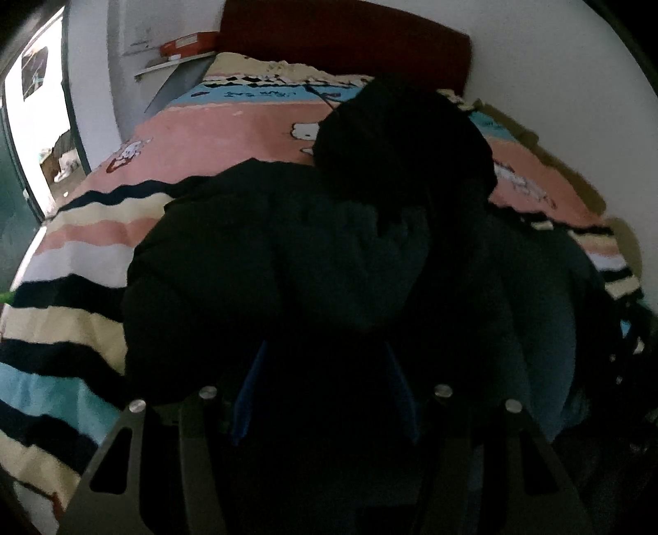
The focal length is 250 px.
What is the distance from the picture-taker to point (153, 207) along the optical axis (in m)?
0.232

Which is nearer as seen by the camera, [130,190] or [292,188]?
[292,188]

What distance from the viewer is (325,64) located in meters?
0.972

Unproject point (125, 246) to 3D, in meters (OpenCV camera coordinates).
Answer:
(-0.204, -0.031, 0.195)

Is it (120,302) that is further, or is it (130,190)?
(130,190)

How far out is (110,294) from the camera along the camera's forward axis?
16.2cm

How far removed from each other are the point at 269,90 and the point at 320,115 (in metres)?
0.398

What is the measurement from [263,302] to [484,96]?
1.675 metres

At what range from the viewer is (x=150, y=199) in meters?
0.240

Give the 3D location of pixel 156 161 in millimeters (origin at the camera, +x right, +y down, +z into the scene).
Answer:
(-275, -186, 310)

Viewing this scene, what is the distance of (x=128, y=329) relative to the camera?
0.105 meters

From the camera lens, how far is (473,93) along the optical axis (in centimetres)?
105.7

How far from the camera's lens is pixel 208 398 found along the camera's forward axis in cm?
7.0

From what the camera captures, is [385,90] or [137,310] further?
[385,90]

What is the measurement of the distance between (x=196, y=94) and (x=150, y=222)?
2.837ft

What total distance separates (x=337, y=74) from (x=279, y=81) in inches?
15.61

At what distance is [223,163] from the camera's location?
317mm

